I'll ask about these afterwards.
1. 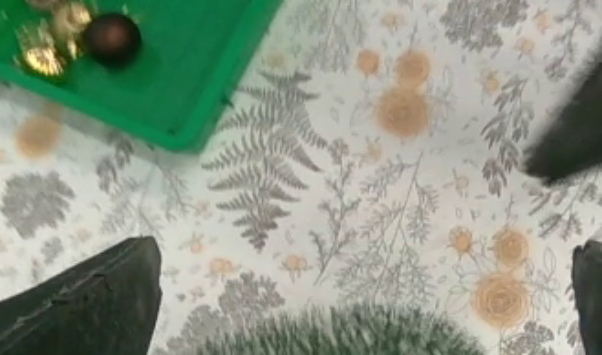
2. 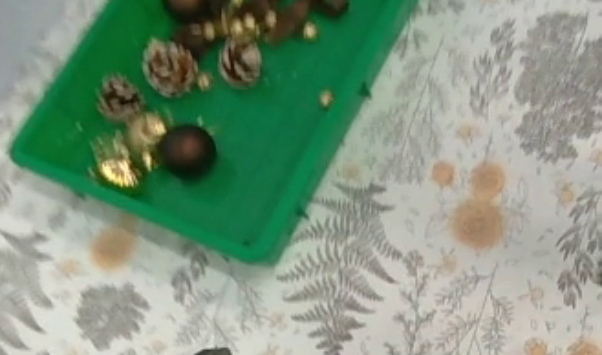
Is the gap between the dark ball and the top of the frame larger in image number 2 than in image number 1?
yes
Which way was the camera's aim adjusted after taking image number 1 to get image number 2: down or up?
up
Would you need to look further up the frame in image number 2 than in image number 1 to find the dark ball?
no
